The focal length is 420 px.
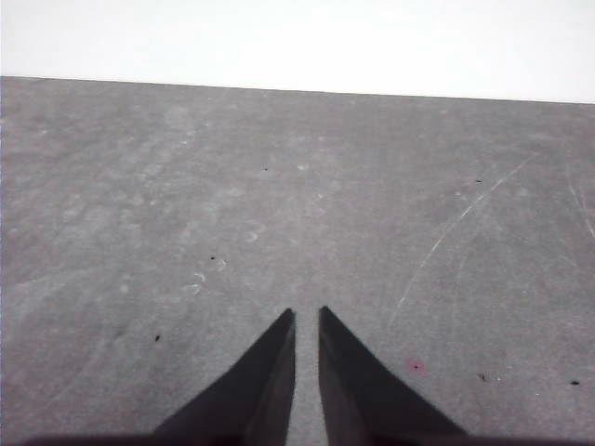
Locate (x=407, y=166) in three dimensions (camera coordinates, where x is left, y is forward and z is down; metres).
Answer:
(-0.116, 0.473, -0.062)

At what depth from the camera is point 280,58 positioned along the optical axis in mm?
669

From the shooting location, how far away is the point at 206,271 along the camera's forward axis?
0.316 m

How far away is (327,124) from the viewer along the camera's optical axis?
0.579 m

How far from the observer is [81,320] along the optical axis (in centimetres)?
27.3

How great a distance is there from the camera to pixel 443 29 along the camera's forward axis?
0.624 metres

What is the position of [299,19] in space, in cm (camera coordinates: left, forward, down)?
(0.8, 63.4, -30.4)

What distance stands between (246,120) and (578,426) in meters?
0.493

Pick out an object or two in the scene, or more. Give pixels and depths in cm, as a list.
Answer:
- grey tabletop [446,233]: 36.6 cm

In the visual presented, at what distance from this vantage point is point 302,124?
573 mm

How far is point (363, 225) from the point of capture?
1.227 feet

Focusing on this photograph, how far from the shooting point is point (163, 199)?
0.402 metres

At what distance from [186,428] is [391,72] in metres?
0.676

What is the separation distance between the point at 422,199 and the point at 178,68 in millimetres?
485

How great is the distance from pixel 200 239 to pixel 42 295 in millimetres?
117

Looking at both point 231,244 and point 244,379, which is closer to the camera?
point 244,379

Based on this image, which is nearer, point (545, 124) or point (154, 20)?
point (545, 124)

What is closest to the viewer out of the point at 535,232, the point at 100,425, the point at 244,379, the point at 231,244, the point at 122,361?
the point at 244,379
